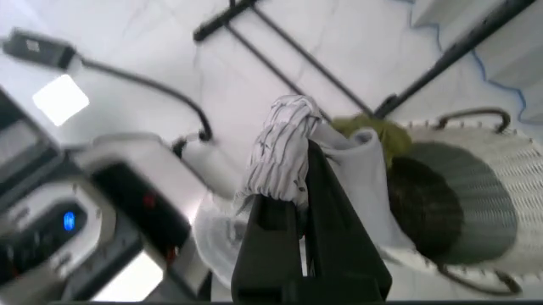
Prompt: ok so the surface at [142, 104] and the surface at [95, 290], which one is further away from the camera in this shot
Return JSON.
Response: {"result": "surface at [142, 104]"}

Prompt: Give me the depth of the surface at [370, 94]. In mm, please. Return JSON.
Response: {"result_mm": 1097}

Prompt: Looking at this photo, what's the depth of the surface at [498, 230], in mm? Return JSON.
Response: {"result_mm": 721}

Prompt: please estimate depth for the surface at [475, 266]
In mm, please. Return JSON.
Response: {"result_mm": 633}

Prompt: camera to the surface at [92, 184] distance pls
In mm, please. Return JSON.
Response: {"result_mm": 469}

Prompt: How far does the camera sit from the surface at [25, 197], in mm? Return JSON.
Response: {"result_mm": 432}

